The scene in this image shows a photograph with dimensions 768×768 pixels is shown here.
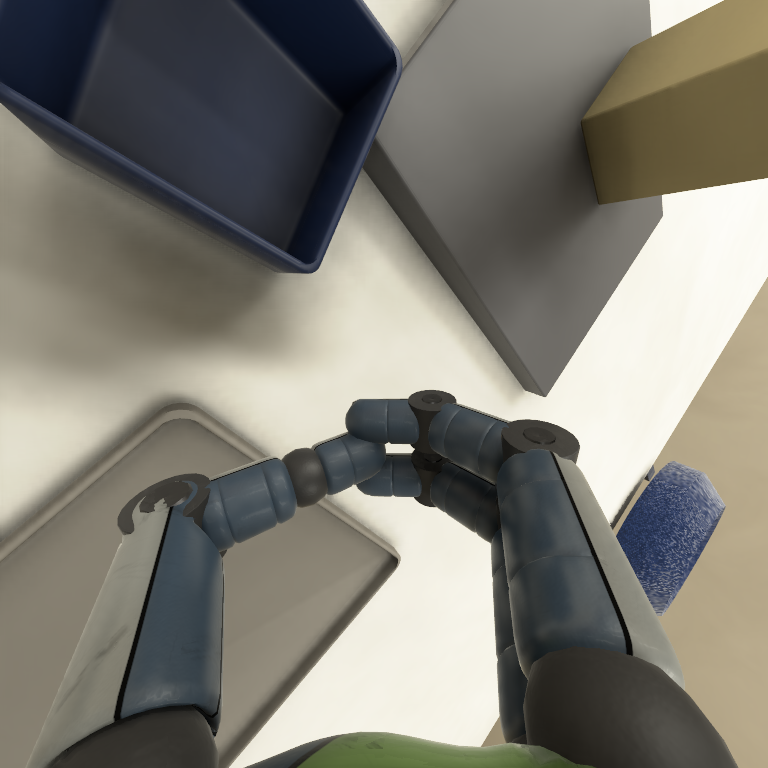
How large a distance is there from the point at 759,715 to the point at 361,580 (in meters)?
2.188

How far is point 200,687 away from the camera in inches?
1.73

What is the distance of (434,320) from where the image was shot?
0.734ft

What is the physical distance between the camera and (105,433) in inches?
5.44

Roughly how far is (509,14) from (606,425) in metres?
0.533

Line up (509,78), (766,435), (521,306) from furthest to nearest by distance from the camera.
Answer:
(766,435), (521,306), (509,78)

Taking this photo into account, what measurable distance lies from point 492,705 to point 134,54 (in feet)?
3.518

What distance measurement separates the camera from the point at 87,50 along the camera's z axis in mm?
99

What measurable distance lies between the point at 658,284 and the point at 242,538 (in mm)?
593

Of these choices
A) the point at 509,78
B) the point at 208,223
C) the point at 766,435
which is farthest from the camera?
the point at 766,435

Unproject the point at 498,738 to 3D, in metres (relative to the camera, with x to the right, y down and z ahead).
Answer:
(0.648, 2.006, 1.655)

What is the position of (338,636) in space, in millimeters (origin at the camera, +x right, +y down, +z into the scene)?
(-40, 222, 257)

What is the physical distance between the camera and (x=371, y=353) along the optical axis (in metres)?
0.203

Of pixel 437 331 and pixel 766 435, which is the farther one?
pixel 766 435

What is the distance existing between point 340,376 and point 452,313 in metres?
0.104

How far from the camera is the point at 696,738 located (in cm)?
2.7

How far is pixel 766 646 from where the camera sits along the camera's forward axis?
1.274 m

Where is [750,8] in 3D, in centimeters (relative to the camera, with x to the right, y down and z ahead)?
(19.6, -20.1, 15.6)

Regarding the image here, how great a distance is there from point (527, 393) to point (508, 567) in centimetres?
31.2

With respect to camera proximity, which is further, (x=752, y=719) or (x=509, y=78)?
(x=752, y=719)

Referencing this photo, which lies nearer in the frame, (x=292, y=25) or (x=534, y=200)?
(x=292, y=25)

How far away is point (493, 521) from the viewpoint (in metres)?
0.083

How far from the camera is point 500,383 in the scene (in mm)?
295
